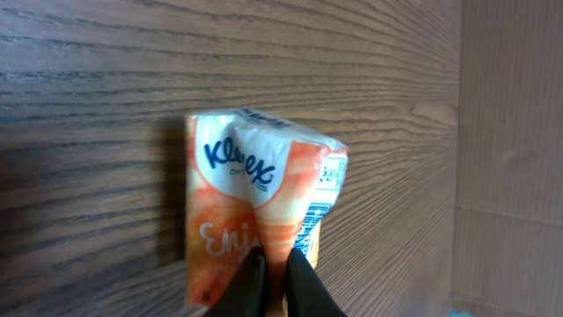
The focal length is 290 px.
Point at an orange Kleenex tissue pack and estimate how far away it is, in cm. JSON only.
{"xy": [266, 165], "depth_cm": 8.3}
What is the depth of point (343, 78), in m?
0.217
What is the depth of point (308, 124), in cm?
18.7
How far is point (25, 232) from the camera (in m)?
0.086
